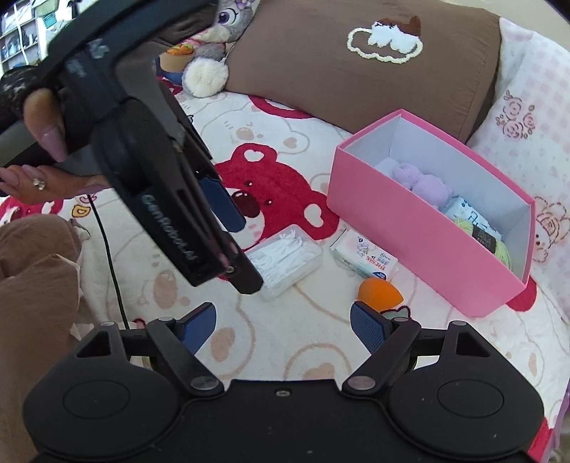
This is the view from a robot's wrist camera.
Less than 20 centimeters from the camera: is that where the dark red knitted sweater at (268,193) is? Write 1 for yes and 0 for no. There isn't a dark red knitted sweater in this view.
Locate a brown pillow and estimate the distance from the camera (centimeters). (374,68), 37.7 centimeters
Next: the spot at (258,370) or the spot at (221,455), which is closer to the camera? the spot at (221,455)
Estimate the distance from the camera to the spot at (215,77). 55.6 centimeters
